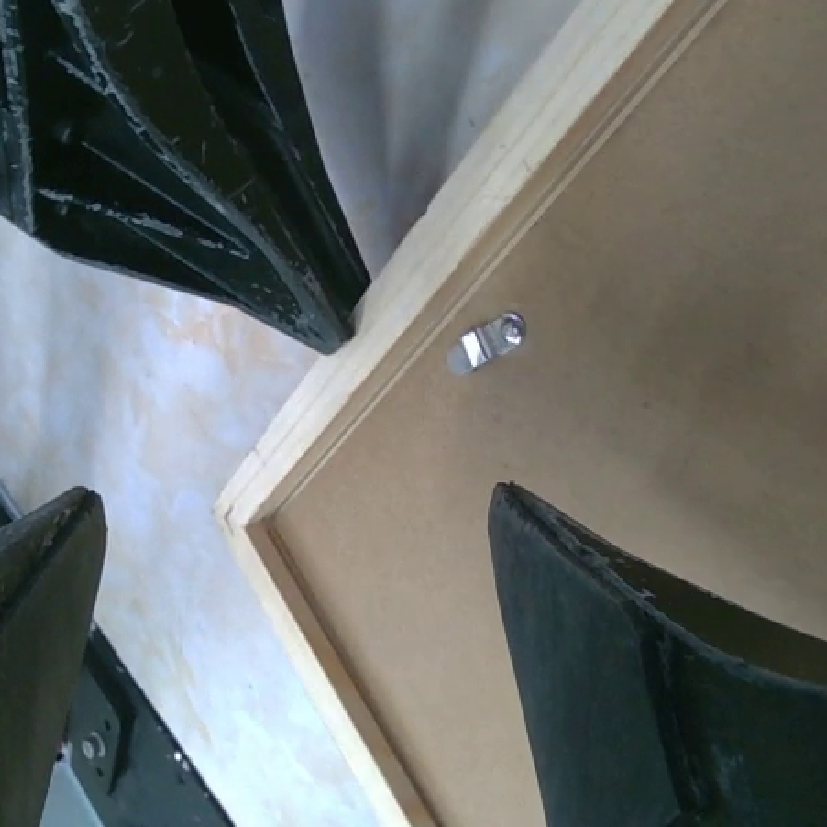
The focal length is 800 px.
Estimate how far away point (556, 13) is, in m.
0.164
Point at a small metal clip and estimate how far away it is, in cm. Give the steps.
Location: (492, 340)
Opposite edges: (448, 362), (525, 323)
Span in the image = √((525 − 448)² + (362 − 323)²) = 86 px
Physical span ≈ 2.0 cm
Distance = focal length × physical span / span in the image = 800 × 2.0 / 86 = 18.6 cm
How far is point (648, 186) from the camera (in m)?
0.152
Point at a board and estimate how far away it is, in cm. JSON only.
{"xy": [761, 202], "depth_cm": 13.8}
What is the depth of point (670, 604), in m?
0.090
